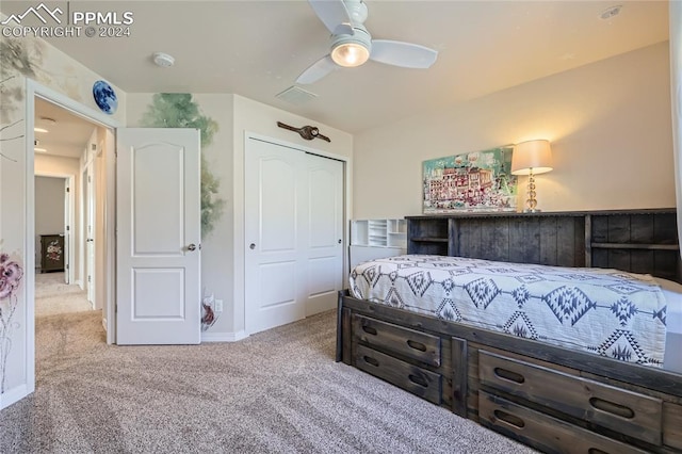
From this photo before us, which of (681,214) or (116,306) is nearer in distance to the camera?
(681,214)

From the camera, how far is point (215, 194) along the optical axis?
9.90ft

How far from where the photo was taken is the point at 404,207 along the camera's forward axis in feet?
12.1

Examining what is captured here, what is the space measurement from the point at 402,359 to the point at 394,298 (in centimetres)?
41

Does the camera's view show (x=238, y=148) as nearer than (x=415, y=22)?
No

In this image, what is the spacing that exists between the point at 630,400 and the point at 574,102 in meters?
2.26

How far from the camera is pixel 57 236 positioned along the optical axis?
7.17m

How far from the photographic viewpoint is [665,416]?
1213 millimetres

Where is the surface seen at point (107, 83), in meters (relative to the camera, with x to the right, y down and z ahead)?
(-2.09, -1.28, 2.68)

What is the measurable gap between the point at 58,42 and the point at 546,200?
4.01m

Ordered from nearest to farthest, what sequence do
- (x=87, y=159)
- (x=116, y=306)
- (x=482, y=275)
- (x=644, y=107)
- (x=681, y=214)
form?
(x=681, y=214)
(x=482, y=275)
(x=644, y=107)
(x=116, y=306)
(x=87, y=159)

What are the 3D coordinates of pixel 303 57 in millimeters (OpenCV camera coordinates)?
(-296, -1329, 2338)

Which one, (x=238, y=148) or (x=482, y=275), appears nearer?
(x=482, y=275)

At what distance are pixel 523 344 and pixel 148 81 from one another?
349 centimetres

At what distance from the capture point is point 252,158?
3.18 metres

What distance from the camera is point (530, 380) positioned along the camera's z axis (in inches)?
60.1

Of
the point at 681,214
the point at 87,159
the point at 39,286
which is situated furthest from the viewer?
the point at 39,286

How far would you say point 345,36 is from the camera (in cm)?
163

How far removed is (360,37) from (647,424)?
2228mm

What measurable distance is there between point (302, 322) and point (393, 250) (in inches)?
55.3

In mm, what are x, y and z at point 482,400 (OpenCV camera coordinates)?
(795, 975, 1684)

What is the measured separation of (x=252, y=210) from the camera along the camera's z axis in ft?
10.5

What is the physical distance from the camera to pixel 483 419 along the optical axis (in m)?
1.67
